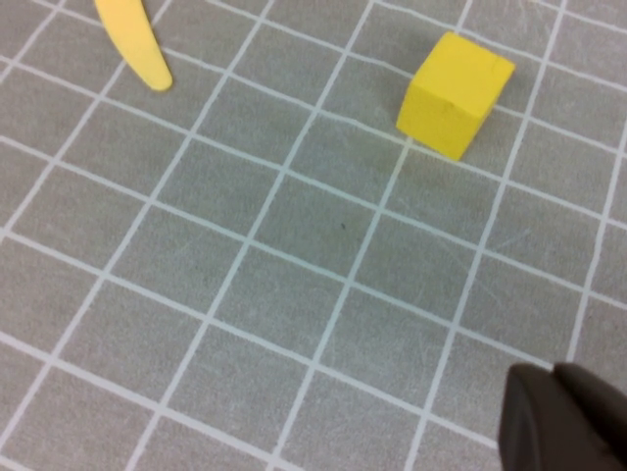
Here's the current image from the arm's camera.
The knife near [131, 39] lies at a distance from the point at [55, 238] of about 4.4 in.
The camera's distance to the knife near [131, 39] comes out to 11.8 in.
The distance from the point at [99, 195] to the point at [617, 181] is 9.6 in.
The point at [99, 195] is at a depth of 10.5 in.
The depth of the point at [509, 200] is 11.0 in.
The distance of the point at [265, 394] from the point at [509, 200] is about 5.7 in.
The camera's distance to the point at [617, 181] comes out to 11.3 in.
